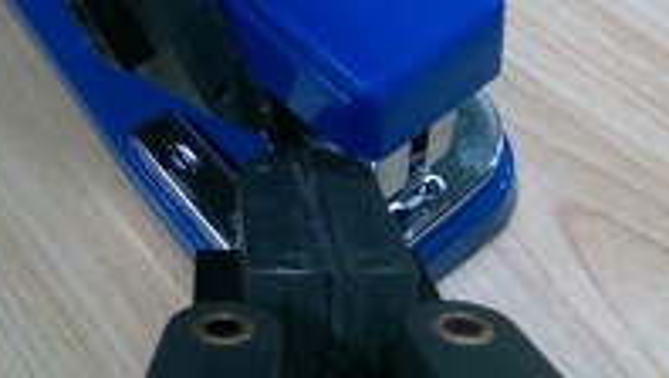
Q1. Need depth of pixel (25, 163) from the camera.
A1. approx. 14.1cm

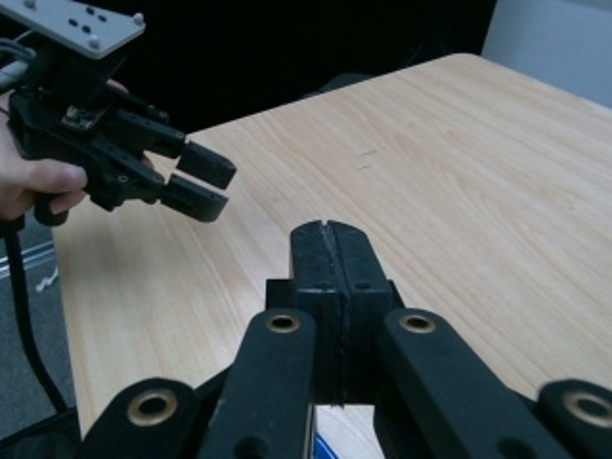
Q2. Need depth of the table at (301, 171) from the camera.
A2. approx. 42.5cm

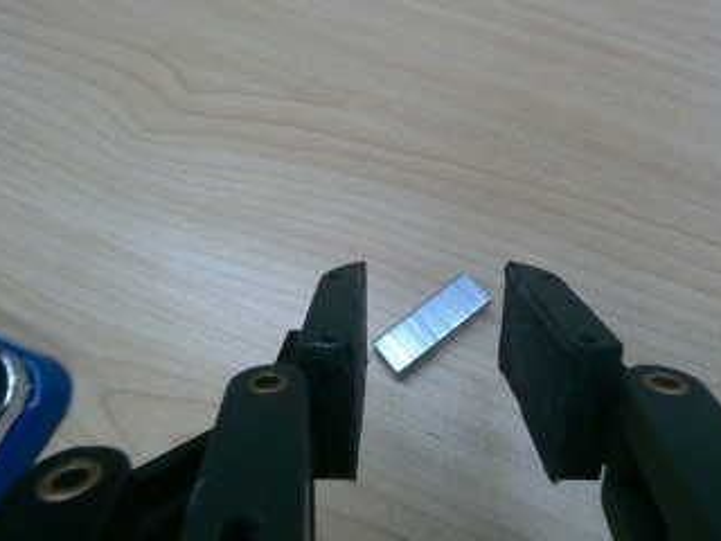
Q3. Need depth of pixel (647, 125) from the camera.
A3. approx. 17.3cm

